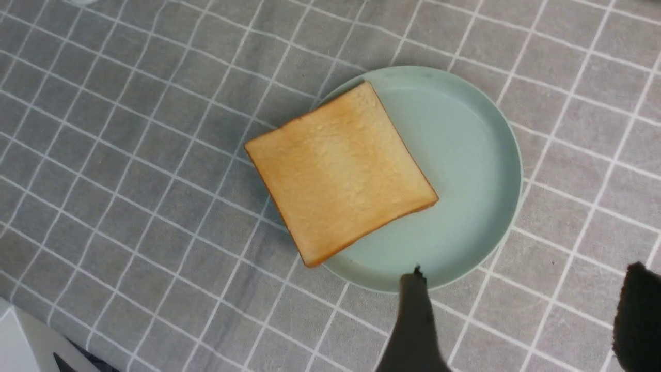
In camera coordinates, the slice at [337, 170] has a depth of 37 cm.
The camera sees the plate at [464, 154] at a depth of 38 cm.
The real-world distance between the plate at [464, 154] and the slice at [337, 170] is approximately 10 cm.
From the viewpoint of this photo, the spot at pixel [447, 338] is 36 cm away.
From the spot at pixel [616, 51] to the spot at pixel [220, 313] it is 39 cm.
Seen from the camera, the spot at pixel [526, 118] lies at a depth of 38 cm.
